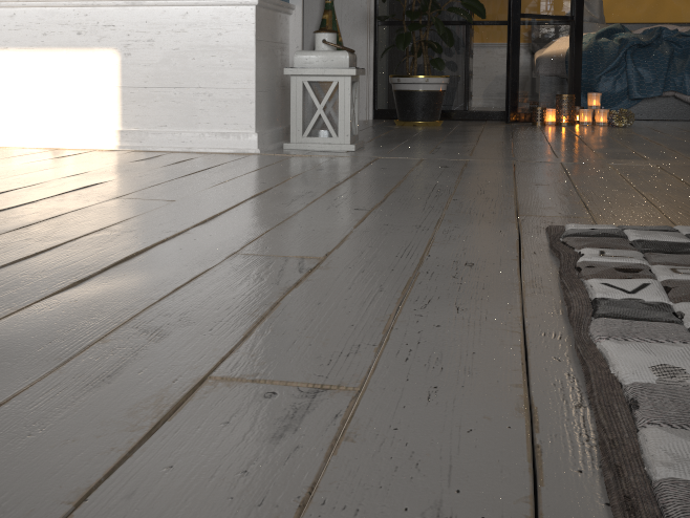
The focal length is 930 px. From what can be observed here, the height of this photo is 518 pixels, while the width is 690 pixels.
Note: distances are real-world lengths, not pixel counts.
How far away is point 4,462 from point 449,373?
0.43m

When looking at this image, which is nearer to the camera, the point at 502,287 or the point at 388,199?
the point at 502,287

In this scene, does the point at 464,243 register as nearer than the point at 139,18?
Yes

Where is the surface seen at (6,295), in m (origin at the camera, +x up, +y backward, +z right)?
(-0.05, -1.26, -0.46)

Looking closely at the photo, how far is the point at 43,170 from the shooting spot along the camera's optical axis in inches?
110

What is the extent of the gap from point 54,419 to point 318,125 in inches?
115

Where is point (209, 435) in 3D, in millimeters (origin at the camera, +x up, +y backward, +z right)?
(-148, -801, -115)

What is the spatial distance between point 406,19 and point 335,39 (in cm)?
249

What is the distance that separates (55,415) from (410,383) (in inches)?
13.2

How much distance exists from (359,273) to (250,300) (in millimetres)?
238

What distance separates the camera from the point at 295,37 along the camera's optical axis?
12.9 ft

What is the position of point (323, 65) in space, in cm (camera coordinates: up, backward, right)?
(76, -359, -8)

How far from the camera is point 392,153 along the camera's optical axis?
3.50 m

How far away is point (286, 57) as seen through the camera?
390 centimetres

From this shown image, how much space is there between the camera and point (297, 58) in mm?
3597

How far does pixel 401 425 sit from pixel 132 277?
2.27ft

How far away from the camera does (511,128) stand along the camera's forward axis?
207 inches

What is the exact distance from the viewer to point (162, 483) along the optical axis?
71 cm

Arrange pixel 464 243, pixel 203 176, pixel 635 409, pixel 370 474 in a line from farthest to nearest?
pixel 203 176
pixel 464 243
pixel 635 409
pixel 370 474

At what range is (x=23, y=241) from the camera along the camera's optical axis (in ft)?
5.37

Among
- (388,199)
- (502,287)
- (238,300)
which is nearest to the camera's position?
(238,300)

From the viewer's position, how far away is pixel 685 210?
7.01 ft

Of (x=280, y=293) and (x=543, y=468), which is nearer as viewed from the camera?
(x=543, y=468)
